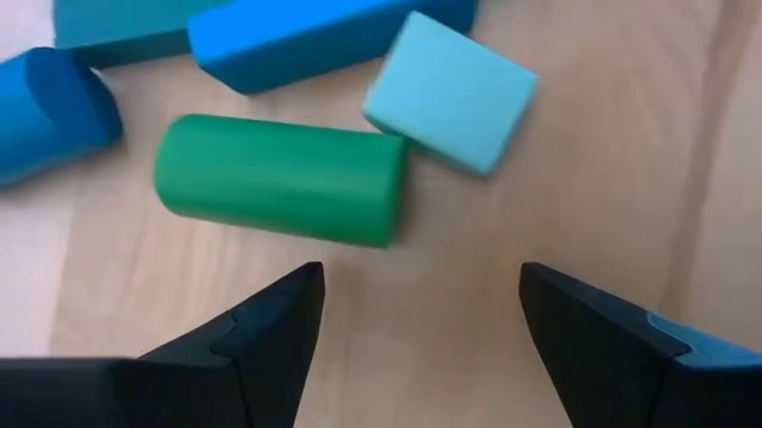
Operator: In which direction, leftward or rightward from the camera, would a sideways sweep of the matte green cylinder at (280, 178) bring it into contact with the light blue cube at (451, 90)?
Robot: rightward
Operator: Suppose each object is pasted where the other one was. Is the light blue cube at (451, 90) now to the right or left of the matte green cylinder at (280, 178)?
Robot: left
